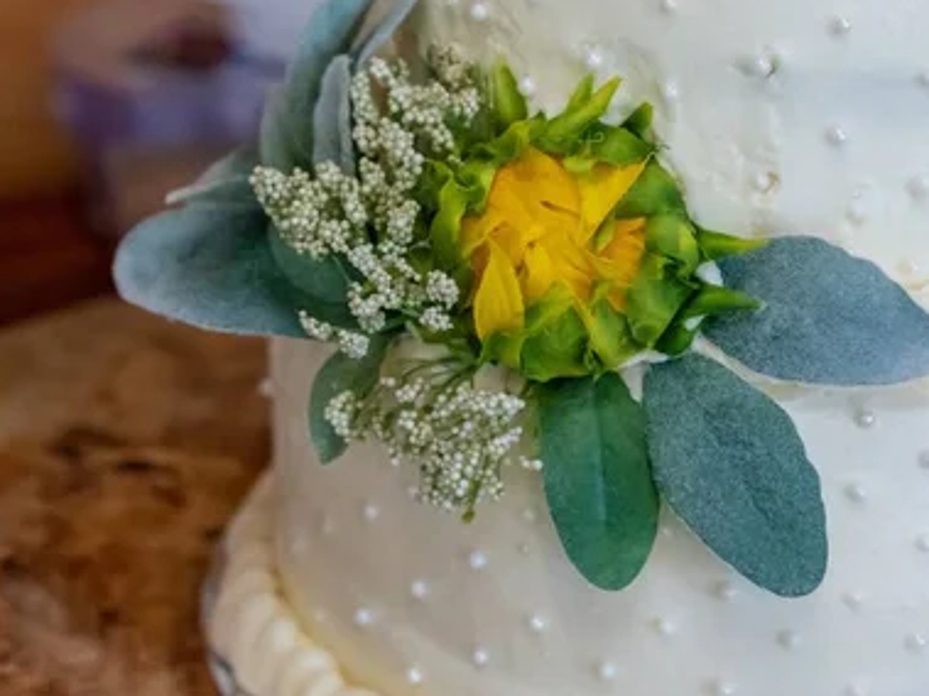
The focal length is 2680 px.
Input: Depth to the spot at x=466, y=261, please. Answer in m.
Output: 0.672 m
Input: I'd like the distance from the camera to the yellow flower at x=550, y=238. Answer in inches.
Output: 26.0 in
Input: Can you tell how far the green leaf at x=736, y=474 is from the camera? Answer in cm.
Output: 65.5 cm
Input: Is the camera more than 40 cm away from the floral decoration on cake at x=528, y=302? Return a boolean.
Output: true
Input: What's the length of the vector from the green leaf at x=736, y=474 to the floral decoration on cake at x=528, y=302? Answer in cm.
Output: 6.6 cm
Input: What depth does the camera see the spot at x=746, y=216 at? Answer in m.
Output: 0.672 m
